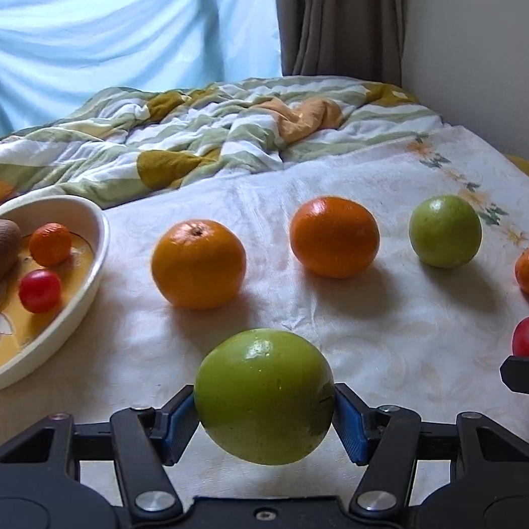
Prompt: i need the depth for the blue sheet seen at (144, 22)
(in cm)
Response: Approx. 103.4 cm.

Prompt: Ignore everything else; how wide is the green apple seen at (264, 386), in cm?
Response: Approx. 4.9 cm.

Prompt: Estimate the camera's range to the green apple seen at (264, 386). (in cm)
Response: Approx. 11.8 cm.

